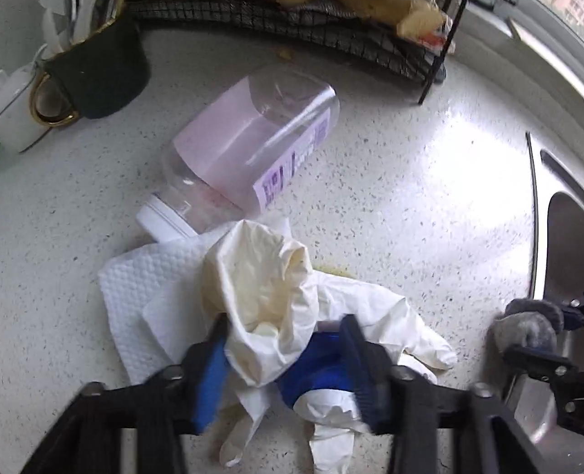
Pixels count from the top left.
Question: Find the distance between the spot at pixel (151, 344) and the spot at pixel (422, 149). Answer in mm.
Answer: 226mm

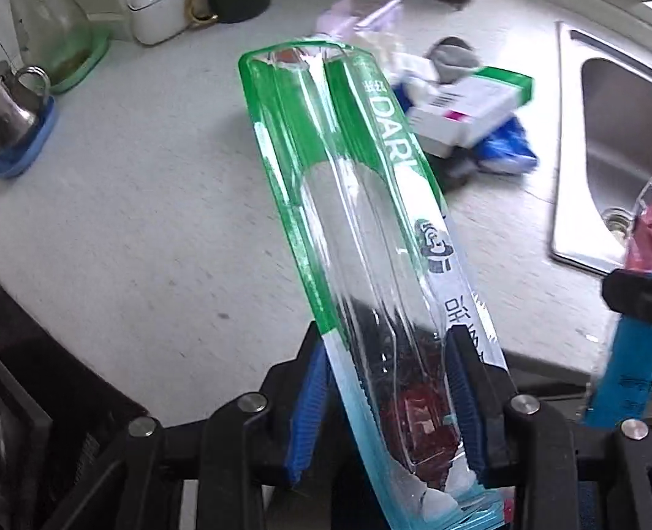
Question: Find the distance between the spot at pixel (524, 464) and the spot at pixel (135, 84). Answer in mm.
Answer: 478mm

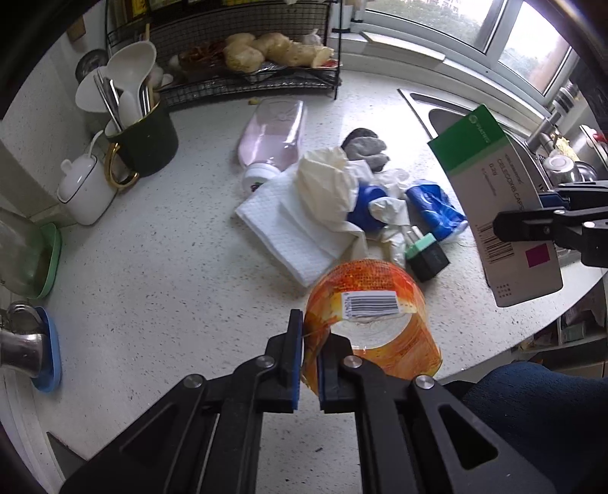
Question: Find the distance between the spot at pixel (277, 241) and the spot at pixel (342, 373). Answer in mm.
Answer: 158mm

